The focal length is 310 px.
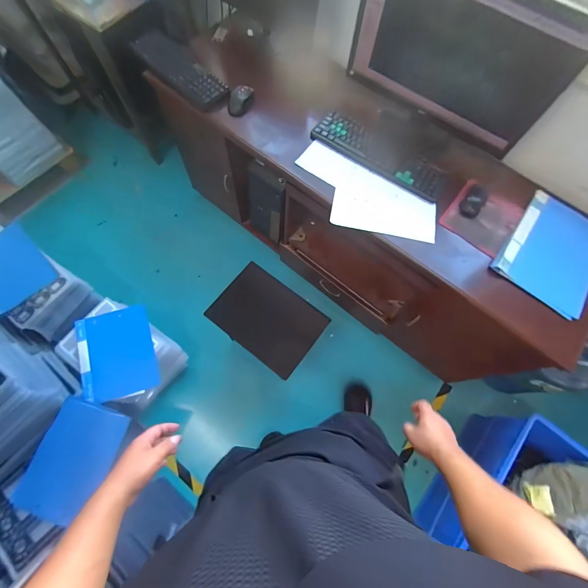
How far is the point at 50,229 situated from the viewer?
1.235 metres

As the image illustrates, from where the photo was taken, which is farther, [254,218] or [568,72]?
[254,218]

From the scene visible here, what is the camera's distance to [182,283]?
4.774ft

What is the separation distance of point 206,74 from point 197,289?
845mm

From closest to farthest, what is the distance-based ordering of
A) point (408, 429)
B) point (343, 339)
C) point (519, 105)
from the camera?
point (408, 429), point (519, 105), point (343, 339)

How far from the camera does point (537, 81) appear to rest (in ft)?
2.342

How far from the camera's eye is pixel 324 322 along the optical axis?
1.019m

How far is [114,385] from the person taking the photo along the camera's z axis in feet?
3.545

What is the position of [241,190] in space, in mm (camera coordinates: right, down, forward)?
(-212, -419, 1256)

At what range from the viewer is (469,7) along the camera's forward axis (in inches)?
28.14

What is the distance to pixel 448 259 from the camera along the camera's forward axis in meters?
0.849

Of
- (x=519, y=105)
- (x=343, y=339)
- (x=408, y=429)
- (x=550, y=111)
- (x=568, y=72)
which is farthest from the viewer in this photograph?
(x=343, y=339)

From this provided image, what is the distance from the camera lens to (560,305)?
2.650ft

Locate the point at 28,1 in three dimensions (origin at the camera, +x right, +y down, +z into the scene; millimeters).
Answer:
(-1128, -1242, 1314)

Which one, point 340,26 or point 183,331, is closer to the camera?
point 340,26

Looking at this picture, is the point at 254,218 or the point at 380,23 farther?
the point at 254,218

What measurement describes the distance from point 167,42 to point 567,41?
1.105 metres

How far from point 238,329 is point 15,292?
77.7 centimetres

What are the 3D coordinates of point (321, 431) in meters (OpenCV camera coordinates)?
(0.052, 0.263, 0.589)

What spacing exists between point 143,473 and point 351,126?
1024mm

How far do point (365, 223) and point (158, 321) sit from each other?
3.184ft

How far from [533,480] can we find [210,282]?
1401mm

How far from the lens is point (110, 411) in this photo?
98.2 cm
